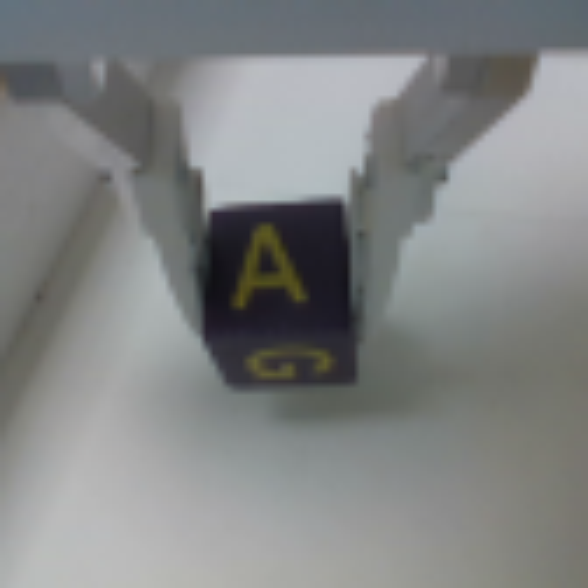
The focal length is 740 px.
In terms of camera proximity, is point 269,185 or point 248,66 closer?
point 269,185

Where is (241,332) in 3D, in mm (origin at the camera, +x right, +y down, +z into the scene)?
(-14, 9, 176)

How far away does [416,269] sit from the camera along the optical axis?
233mm

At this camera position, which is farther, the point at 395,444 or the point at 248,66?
the point at 248,66

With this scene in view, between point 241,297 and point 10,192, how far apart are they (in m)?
0.110

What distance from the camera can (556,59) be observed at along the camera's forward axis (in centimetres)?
26.5

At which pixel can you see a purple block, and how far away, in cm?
(290,297), 17.8 cm

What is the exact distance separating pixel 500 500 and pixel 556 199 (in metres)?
0.099

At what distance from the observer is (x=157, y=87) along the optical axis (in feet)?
0.995

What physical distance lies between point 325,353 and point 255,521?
53 millimetres

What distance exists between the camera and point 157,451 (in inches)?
8.65

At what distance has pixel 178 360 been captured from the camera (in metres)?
0.235

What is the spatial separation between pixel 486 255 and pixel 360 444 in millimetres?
72

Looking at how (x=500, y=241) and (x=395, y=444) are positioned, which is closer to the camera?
(x=395, y=444)

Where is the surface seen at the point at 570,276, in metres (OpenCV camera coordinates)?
(0.080, -0.006, 0.220)

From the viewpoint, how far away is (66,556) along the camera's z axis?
20.9 centimetres

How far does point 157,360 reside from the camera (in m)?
0.237

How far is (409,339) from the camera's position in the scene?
0.726 feet
